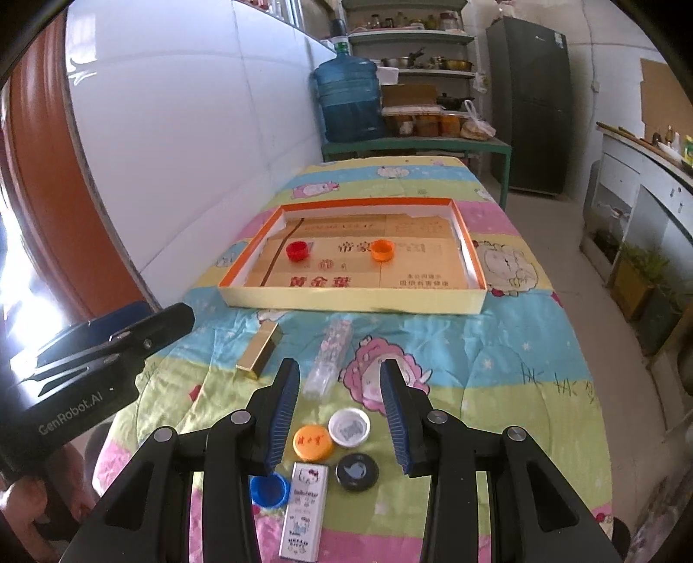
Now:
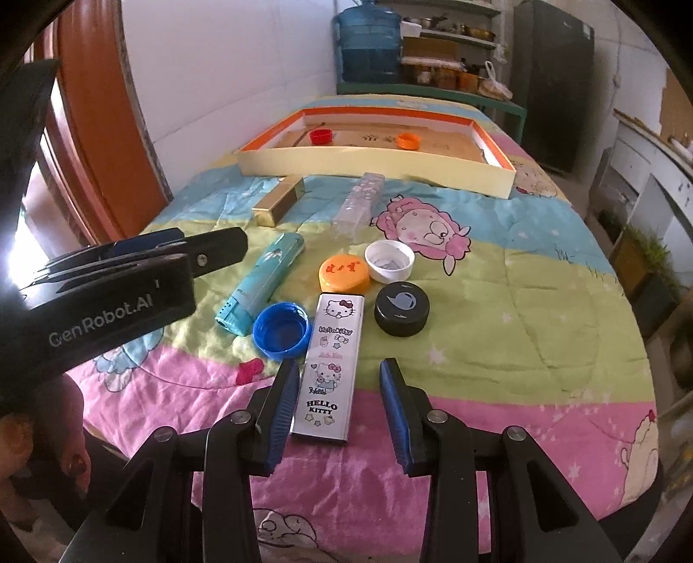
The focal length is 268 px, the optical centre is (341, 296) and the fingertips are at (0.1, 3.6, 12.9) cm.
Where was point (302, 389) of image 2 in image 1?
[284, 530]
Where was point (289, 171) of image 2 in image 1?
[268, 305]
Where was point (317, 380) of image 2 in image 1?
[294, 527]
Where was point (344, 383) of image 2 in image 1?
[312, 530]
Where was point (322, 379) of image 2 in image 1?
[297, 526]
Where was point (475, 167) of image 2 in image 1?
[442, 294]
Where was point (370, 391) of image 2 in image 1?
[332, 530]
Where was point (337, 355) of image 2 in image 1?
[307, 511]
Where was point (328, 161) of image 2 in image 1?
[302, 299]
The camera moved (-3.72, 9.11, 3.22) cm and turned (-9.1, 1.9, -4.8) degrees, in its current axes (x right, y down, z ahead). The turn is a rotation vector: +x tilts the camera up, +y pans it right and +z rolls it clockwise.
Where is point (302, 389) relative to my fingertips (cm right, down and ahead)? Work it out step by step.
Same point in image 1: (284, 530)
Lens distortion: too large to triangulate
Depth ≈ 11.4 cm
Right of the camera ≈ -1.8 cm
Down from the camera ≈ 4.2 cm
Offset = (right, down, depth) - fingertips = (-1.8, 4.2, 11.4) - (0.1, 3.6, 12.9) = (-1.9, 0.6, -1.5) cm
Is that point where the fingertips would close? yes
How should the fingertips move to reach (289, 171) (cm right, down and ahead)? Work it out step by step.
Same point in image 1: (268, 305)
Lens distortion: too large to triangulate
Depth ≈ 26.2 cm
Right of the camera ≈ -5.6 cm
Down from the camera ≈ -13.4 cm
Offset = (right, down, depth) - fingertips = (-5.6, -13.4, 26.2) - (0.1, 3.6, 12.9) = (-5.7, -17.0, 13.3) cm
Is that point where the fingertips would close? no
